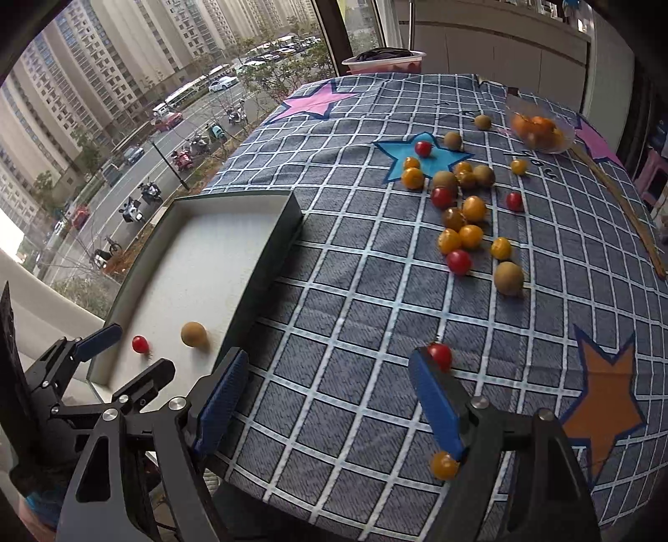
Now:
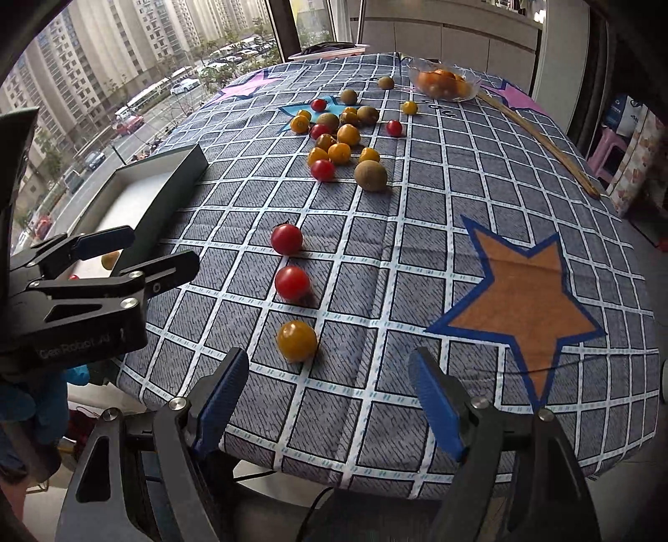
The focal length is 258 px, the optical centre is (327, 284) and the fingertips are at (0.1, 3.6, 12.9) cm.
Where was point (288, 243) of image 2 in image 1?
[440, 363]
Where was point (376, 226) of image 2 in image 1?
[512, 341]
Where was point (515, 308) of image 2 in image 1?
[596, 415]
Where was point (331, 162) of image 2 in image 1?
[466, 252]
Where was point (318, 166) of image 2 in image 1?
[456, 259]
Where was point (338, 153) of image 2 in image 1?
[473, 239]
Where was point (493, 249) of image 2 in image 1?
[592, 361]
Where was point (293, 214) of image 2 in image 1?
[433, 318]
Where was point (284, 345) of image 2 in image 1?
[439, 472]
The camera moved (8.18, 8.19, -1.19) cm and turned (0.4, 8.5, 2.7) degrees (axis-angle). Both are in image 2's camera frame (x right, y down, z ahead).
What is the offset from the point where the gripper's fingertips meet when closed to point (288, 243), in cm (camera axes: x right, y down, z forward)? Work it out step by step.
In image 1: (440, 363)
Lens distortion: too large to triangulate
Depth ~ 17.4 cm
Right of the camera ~ -2.7 cm
Down from the camera ~ -2.9 cm
From the fingertips = (right, down, depth) - fingertips = (-2.7, -2.9, 17.4) - (0.1, 3.6, 12.9) = (-2.8, -6.5, 4.5) cm
Would the fingertips close on that exact spot? no
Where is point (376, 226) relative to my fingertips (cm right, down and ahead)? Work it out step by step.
In image 1: (512, 341)
Lens distortion: too large to triangulate
Depth ~ 18.5 cm
Right of the camera ~ 3.6 cm
Down from the camera ~ -4.4 cm
From the fingertips = (right, down, depth) - fingertips = (3.6, -4.4, 18.5) - (0.1, 3.6, 12.9) = (3.5, -8.0, 5.6) cm
Would the fingertips close on that exact spot? no
